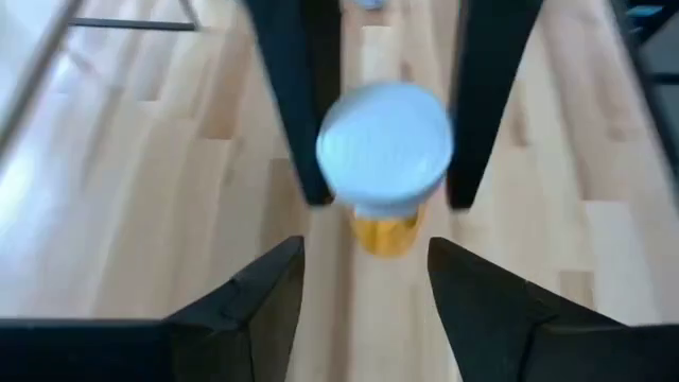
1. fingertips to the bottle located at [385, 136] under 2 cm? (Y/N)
N
